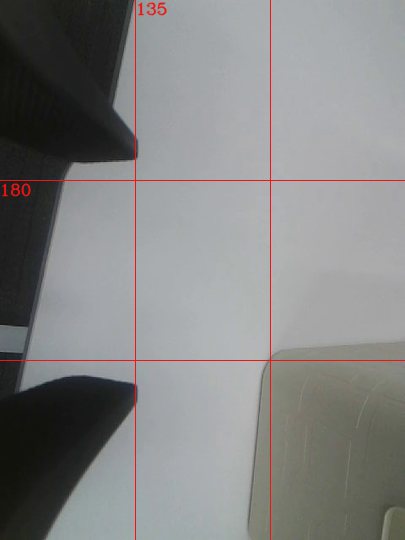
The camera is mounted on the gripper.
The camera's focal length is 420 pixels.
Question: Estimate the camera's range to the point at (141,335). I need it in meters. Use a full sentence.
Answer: The point at (141,335) has a depth from the camera of 0.303 meters.

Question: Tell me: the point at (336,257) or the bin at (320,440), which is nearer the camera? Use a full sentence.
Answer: The point at (336,257) and the bin at (320,440) differ in depth, and the closer of them is the bin at (320,440).

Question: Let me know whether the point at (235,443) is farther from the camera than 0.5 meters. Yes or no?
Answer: No

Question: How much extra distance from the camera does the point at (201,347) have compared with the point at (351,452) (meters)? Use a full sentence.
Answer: In this image, the point at (201,347) is behind the point at (351,452) by roughly 0.052 meters.

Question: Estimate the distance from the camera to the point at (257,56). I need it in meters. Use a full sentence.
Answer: The point at (257,56) has a depth from the camera of 0.340 meters.

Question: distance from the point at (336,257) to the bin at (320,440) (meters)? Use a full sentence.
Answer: The distance of the point at (336,257) from the bin at (320,440) is about 0.179 meters.

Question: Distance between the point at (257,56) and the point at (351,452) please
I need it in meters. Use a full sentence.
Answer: The point at (257,56) and the point at (351,452) are 0.302 meters apart.

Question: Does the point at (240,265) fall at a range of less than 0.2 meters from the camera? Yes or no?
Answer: No

